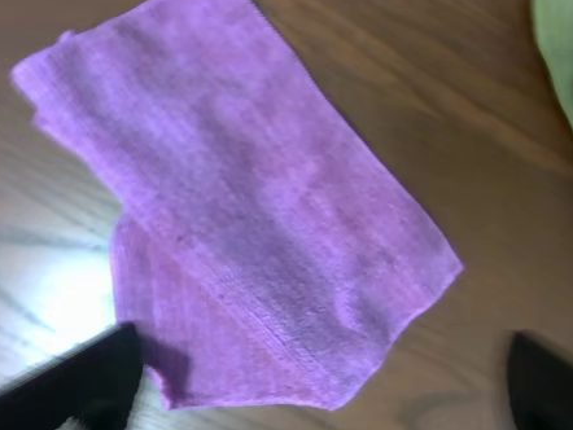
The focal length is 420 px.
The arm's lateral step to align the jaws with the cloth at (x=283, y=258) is 2.8 centimetres left.
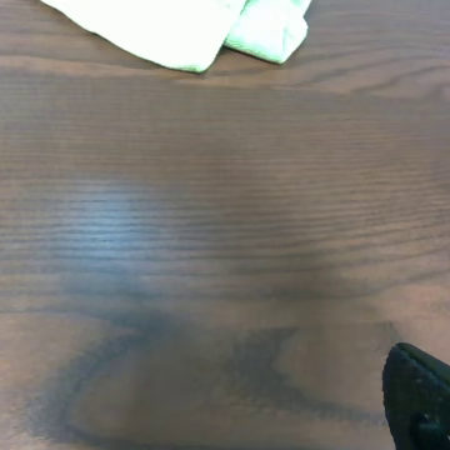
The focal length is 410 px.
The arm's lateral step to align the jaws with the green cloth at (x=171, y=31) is 1.2 centimetres left.
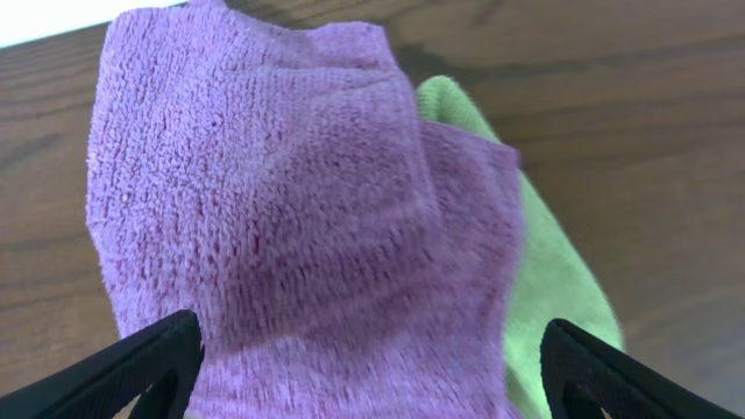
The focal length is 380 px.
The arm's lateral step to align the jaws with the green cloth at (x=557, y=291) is 7.4 centimetres right.
